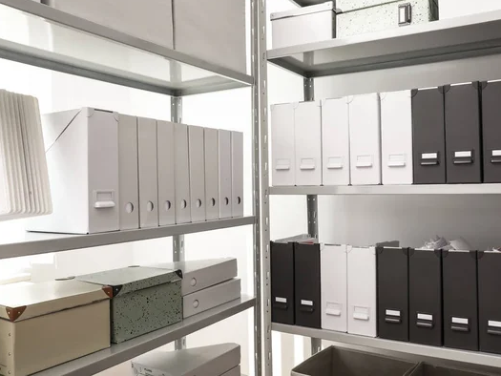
Prompt: How long is the white archive box near (81, 172)? Roughly is fine.
Response: It measures roughly 0.3 m.

Prompt: Compute the real length of the white binder near (128, 173). Roughly is fine.
Response: 0.3 m end to end.

Prompt: What is the depth value of the white archive box near (81, 172)? Roughly is fine.
Response: 1.8 m, roughly.

Prompt: From where this photo was taken, how far away is the green speckled box near (140, 299)? Roughly is fine.
Response: Approximately 2.0 m.

Prompt: For this image, determine the depth of the white binder near (128, 173). Roughly is fine.
Response: About 1.9 m from the camera.

Prompt: In three-dimensional space, how far apart are the black binder near (498, 302) and the white binder near (128, 173)? Roughly is fine.
Response: Roughly 1.1 m in a straight line.

Prompt: how far away is the green speckled box near (140, 299) from the white archive box near (81, 172)
Roughly is fine.
Response: Approximately 0.4 m.

